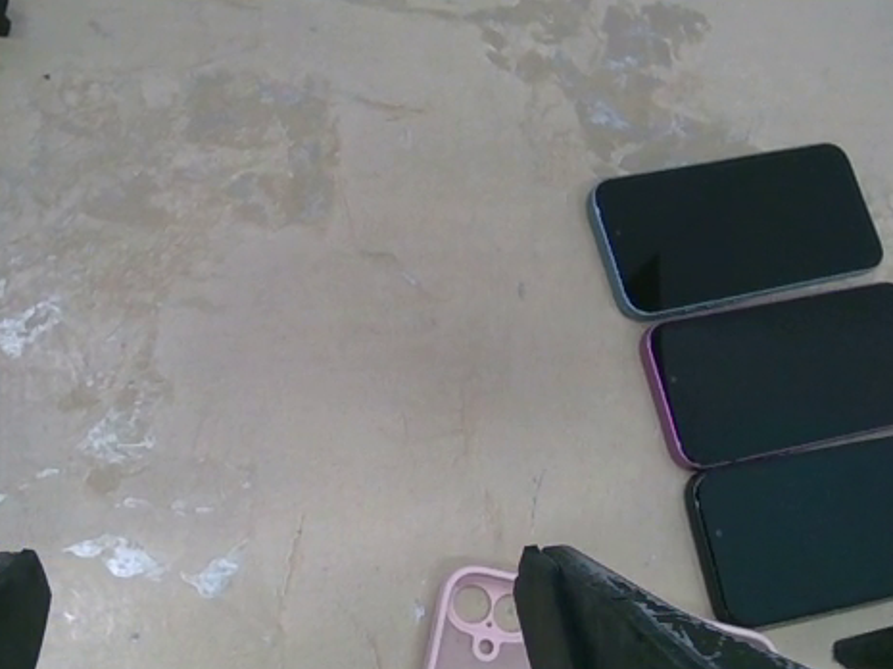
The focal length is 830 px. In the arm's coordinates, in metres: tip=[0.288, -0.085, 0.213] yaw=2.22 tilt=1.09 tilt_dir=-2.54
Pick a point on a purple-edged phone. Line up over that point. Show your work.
Purple-edged phone: at (794, 373)
Where the gripper would land: (255, 610)
Gap right in the picture: about 0.248 m
Gap up in the picture: about 0.110 m
Picture right, in the arm's axes = (cos(yaw), sin(yaw)) = (cos(2.22), sin(2.22)) = (-0.605, 0.797)
Picture up, in the arm's axes = (-sin(yaw), cos(yaw)) = (-0.797, -0.605)
Move = gap right * picture right + gap up * picture up = 0.248 * (-0.605, 0.797) + 0.110 * (-0.797, -0.605) = (-0.238, 0.131) m
New position = tip + move = (0.288, -0.085) + (-0.238, 0.131) = (0.050, 0.046) m
Length of the move = sqrt((-0.238)^2 + 0.131^2) = 0.272 m
Lined up before the move (within 0.02 m)? 0.272 >= 0.02, so no
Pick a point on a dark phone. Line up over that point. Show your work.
Dark phone: at (840, 527)
Where the gripper would land: (255, 610)
Gap right in the picture: about 0.263 m
Gap up in the picture: about 0.039 m
Picture right, in the arm's axes = (cos(yaw), sin(yaw)) = (cos(2.22), sin(2.22)) = (-0.605, 0.797)
Picture up, in the arm's axes = (-sin(yaw), cos(yaw)) = (-0.797, -0.605)
Move = gap right * picture right + gap up * picture up = 0.263 * (-0.605, 0.797) + 0.039 * (-0.797, -0.605) = (-0.190, 0.186) m
New position = tip + move = (0.288, -0.085) + (-0.190, 0.186) = (0.098, 0.101) m
Length of the move = sqrt((-0.190)^2 + 0.186^2) = 0.266 m
Lined up before the move (within 0.02 m)? 0.266 >= 0.02, so no
